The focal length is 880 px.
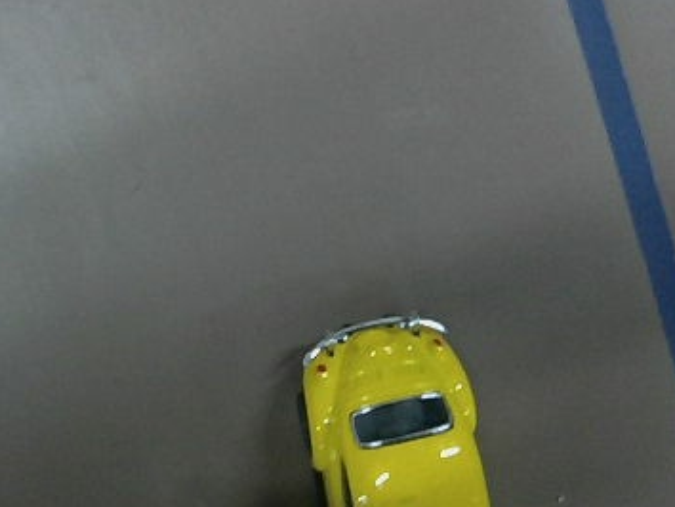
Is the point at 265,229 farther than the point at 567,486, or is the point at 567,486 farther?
the point at 567,486

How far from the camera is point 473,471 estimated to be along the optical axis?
0.204 meters

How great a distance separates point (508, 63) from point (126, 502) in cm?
14.4

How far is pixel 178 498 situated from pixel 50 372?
46mm

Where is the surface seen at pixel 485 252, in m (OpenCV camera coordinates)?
(0.036, 0.000, 0.225)

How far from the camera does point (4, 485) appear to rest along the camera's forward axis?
21.4cm

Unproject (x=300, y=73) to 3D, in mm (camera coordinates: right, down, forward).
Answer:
(-9, -42, 212)

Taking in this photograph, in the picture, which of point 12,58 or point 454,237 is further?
point 454,237

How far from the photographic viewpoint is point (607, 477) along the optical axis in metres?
0.241

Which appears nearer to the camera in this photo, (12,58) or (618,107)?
(12,58)

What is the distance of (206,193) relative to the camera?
0.692 ft

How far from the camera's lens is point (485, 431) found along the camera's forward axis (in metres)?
0.233

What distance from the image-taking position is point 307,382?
0.212m

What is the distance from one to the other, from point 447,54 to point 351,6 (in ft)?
0.084

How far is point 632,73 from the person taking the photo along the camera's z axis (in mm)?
227

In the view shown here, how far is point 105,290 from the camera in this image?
0.210 m

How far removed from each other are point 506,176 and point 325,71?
0.051 metres

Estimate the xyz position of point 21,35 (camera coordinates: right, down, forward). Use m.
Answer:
(-0.073, -0.050, 0.200)

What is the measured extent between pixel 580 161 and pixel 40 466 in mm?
154

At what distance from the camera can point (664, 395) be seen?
0.788ft

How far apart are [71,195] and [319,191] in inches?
2.33
